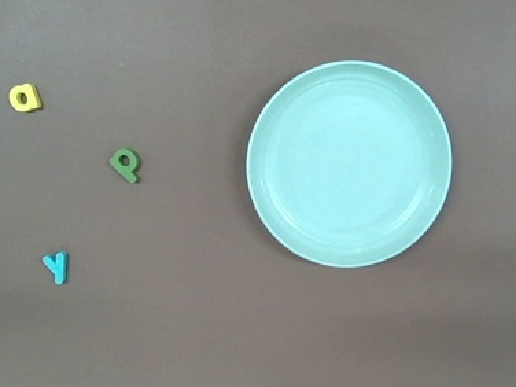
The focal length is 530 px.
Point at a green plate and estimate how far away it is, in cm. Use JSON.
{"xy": [349, 163], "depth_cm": 53.1}
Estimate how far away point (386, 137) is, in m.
0.52
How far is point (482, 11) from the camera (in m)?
0.50
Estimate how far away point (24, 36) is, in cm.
50.3
